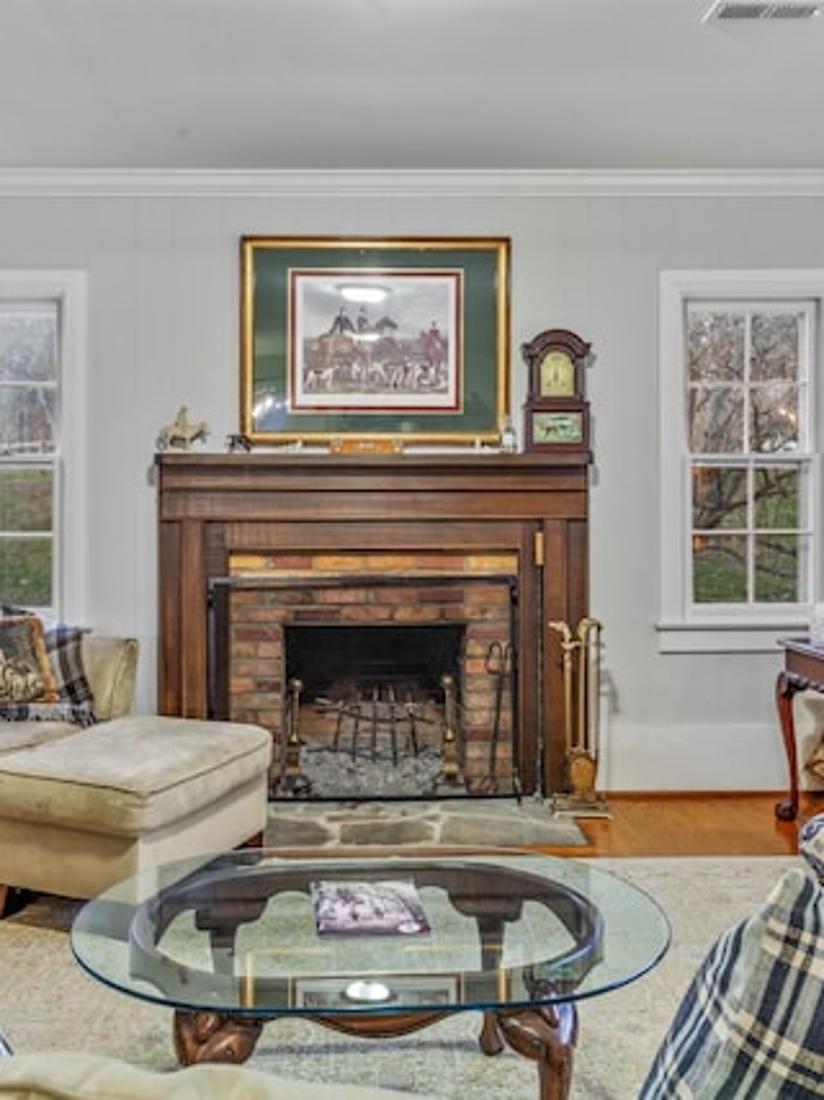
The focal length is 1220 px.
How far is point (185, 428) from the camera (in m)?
5.008
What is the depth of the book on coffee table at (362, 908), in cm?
259.4
